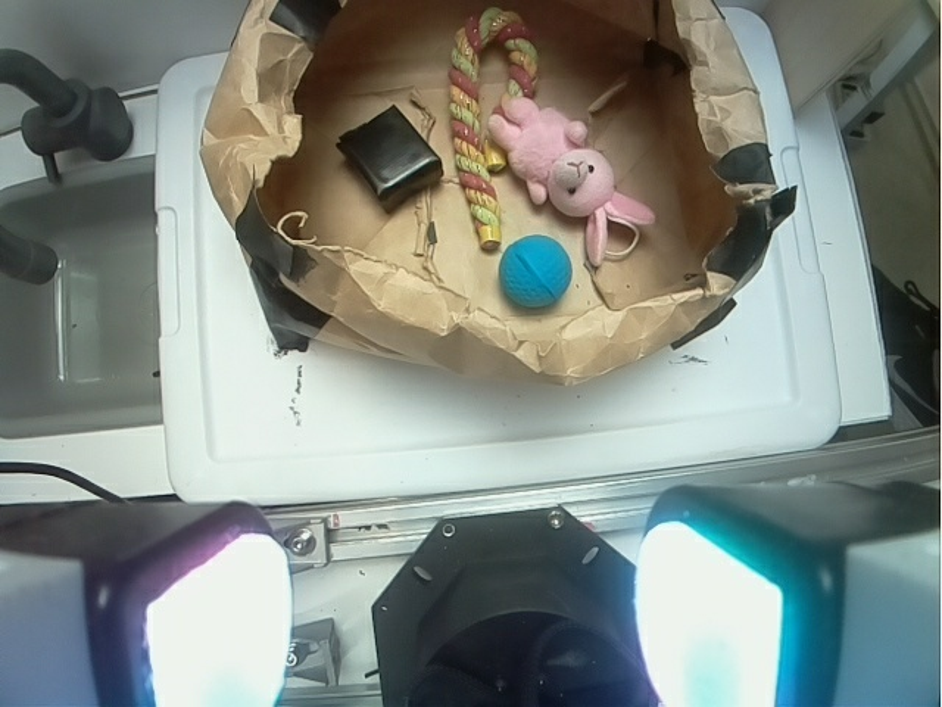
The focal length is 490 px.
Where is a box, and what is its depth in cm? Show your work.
Position in the image: (389, 155)
Edge pixels: (365, 122), (418, 192)
Size in pixels = sqrt((418 - 365)**2 + (192 - 122)**2) = 88 px
Physical size ~ 5.0 cm
Distance = focal length * physical size / size in pixels = 490 * 5.0 / 88 = 27.8 cm
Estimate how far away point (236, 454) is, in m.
0.289
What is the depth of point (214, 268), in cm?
29.8
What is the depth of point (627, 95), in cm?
29.3
